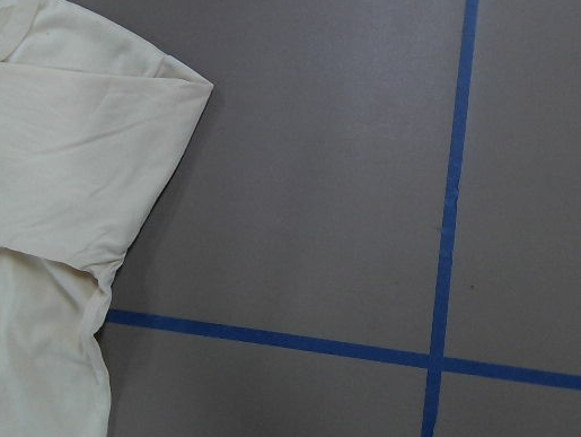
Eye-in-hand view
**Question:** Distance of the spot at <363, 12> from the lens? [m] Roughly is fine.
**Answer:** In this image, the depth of the spot at <363, 12> is roughly 0.41 meters.

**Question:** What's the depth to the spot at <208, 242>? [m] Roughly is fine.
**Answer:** The distance between the lens and the spot at <208, 242> is 0.39 meters.

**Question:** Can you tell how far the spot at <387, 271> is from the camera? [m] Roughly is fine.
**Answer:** The spot at <387, 271> has a depth from the camera of 0.39 meters.

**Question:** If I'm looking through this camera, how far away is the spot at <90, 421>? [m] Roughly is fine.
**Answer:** The spot at <90, 421> appears at a camera distance of 0.36 meters.

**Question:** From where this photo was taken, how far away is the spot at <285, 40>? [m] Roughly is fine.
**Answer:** From the lens, the spot at <285, 40> is about 0.41 meters away.

